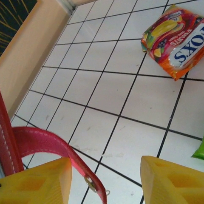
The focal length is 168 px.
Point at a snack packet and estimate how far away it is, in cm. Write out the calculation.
Location: (182, 42)
Edges: (157, 62), (200, 15)
Size in the image = √((200 − 157)² + (62 − 15)²) = 64 px
Actual size ≈ 11.3 cm
Distance = focal length × actual size / size in the image = 168 × 11.3 / 64 = 29.7 cm
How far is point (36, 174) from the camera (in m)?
0.072
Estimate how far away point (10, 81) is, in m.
0.635
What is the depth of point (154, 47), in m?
0.315
